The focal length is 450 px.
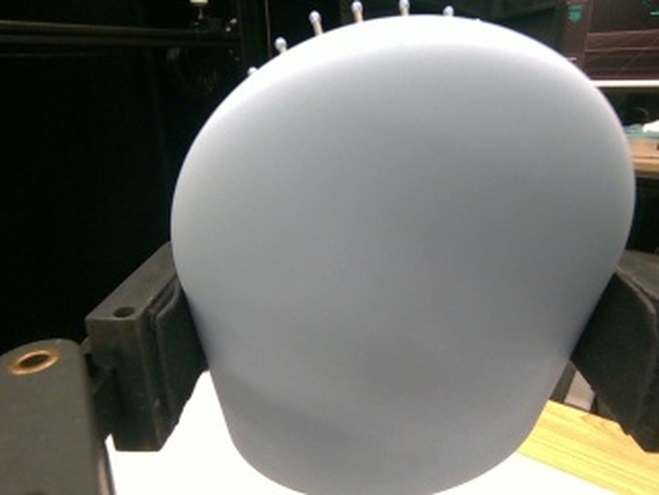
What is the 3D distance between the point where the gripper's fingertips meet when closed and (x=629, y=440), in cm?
37.2

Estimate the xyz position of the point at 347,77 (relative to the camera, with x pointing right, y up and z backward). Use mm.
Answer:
(2, 23, -59)

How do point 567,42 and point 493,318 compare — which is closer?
point 493,318

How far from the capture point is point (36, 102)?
97.9 cm

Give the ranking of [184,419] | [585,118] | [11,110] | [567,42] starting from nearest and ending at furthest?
[585,118], [184,419], [11,110], [567,42]

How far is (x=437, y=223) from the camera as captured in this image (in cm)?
6.5

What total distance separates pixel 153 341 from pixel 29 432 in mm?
22

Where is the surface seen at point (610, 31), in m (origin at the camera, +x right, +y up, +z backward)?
(0.776, 0.594, -1.191)

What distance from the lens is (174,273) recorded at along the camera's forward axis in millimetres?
83

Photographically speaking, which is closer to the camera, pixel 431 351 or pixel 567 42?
pixel 431 351

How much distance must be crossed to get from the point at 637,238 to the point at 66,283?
1635mm

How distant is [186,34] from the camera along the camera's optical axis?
3.880ft

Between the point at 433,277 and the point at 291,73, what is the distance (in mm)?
36

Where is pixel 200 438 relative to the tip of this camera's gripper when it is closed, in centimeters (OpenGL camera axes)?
(-11.9, -14.9, -25.7)

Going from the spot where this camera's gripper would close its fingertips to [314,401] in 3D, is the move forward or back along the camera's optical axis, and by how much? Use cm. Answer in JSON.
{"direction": "back", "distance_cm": 3.1}

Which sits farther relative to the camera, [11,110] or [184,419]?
[11,110]

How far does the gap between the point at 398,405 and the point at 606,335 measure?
1.61 inches

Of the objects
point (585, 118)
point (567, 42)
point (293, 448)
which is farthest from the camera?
point (567, 42)

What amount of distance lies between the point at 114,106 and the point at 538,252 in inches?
49.53

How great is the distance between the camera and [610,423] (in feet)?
1.236

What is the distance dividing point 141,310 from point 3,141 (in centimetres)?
110.4

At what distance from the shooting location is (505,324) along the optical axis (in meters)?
0.073

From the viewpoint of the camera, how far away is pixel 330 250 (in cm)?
6.8

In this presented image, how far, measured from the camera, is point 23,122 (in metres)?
0.967

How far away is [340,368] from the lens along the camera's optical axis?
77mm

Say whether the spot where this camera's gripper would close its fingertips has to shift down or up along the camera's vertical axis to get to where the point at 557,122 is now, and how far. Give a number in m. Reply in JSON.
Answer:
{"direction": "up", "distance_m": 0.024}

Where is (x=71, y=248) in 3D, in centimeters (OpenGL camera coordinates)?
(-62.7, -0.3, -111.2)
